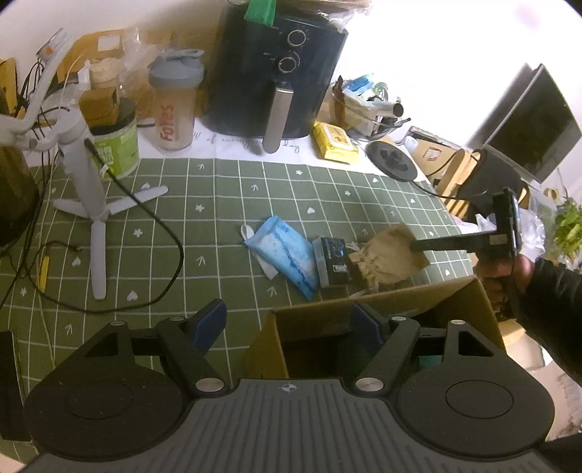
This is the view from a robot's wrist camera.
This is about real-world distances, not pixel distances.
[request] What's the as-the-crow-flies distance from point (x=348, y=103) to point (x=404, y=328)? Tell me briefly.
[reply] About 59.4 cm.
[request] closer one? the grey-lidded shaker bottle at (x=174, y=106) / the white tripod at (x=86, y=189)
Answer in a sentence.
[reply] The white tripod is closer.
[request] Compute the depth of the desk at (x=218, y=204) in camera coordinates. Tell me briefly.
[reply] Estimated at 43.0 cm.
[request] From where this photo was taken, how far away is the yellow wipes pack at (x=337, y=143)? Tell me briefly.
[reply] Roughly 56.6 cm.
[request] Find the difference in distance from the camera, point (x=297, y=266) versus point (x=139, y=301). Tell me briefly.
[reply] By about 8.1 cm.
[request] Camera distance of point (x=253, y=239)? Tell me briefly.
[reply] Maybe 39.8 cm.
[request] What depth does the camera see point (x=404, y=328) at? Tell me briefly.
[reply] 9.3 cm from the camera.
